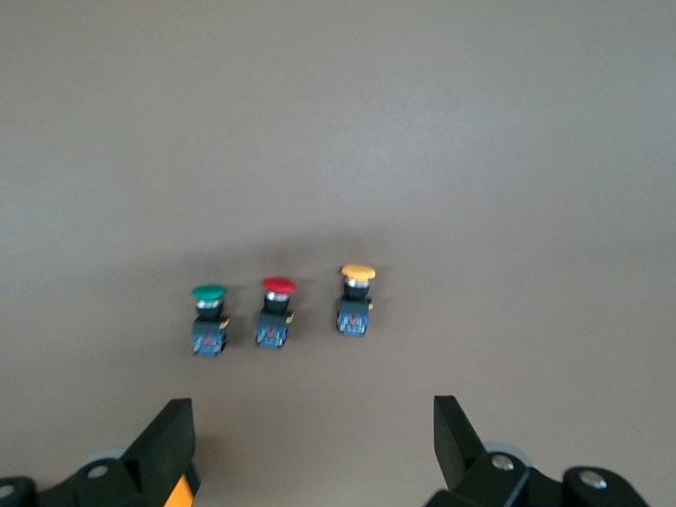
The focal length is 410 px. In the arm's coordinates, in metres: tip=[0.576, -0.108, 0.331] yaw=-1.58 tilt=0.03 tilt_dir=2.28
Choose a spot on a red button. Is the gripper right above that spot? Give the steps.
Red button: at (280, 285)
Where the gripper would land: (334, 268)
Error right in the image ≈ -0.062 m
Error up in the image ≈ -0.017 m
Image right, in the arm's axes = (cos(yaw), sin(yaw)) = (cos(-1.58), sin(-1.58)) = (-0.009, -1.000)
Image up, in the arm's axes = (-sin(yaw), cos(yaw)) = (1.000, -0.009)
Move = error right × image right + error up × image up = -0.062 × (-0.009, -1.000) + (-0.017) × (1.000, -0.009) = (-0.016, 0.062) m
Target = tip + move = (0.576, -0.108) + (-0.016, 0.062) = (0.560, -0.046) m
Length of the move = √((-0.016)² + 0.062²) = 0.064 m
Lined up (within 0.02 m)? 0.064 ≥ 0.02, so no
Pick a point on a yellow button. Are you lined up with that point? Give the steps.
Yellow button: at (357, 271)
Where the gripper would land: (334, 268)
Error right in the image ≈ 0.028 m
Error up in the image ≈ -0.001 m
Image right, in the arm's axes = (cos(yaw), sin(yaw)) = (cos(-1.58), sin(-1.58)) = (-0.009, -1.000)
Image up, in the arm's axes = (-sin(yaw), cos(yaw)) = (1.000, -0.009)
Move = error right × image right + error up × image up = 0.028 × (-0.009, -1.000) + (-0.001) × (1.000, -0.009) = (-0.001, -0.028) m
Target = tip + move = (0.576, -0.108) + (-0.001, -0.028) = (0.575, -0.136) m
Length of the move = √((-0.001)² + (-0.028)²) = 0.028 m
Lined up (within 0.02 m)? 0.028 ≥ 0.02, so no
